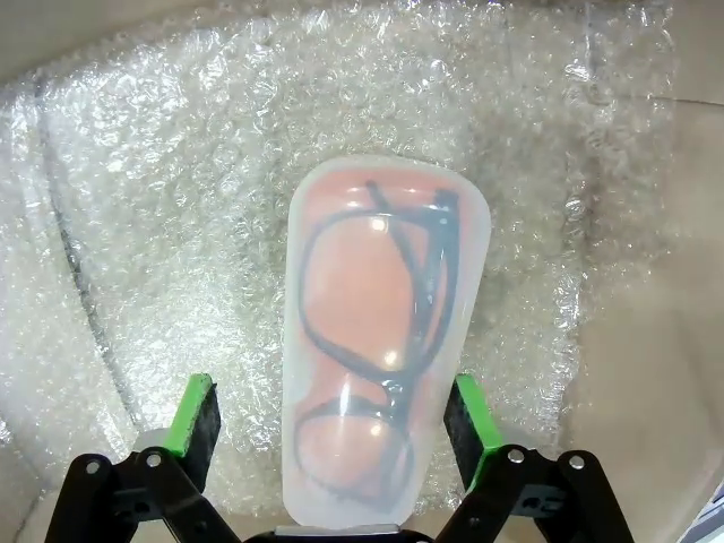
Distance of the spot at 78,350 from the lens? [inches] That's 6.2 in.
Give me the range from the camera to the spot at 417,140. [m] Roughly 0.131 m.
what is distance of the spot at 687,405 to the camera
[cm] Looks like 10.1 cm.
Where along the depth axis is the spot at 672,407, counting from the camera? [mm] Depth: 108 mm.
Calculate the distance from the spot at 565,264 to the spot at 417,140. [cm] Approximately 7.7 cm.
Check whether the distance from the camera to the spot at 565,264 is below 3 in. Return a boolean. false
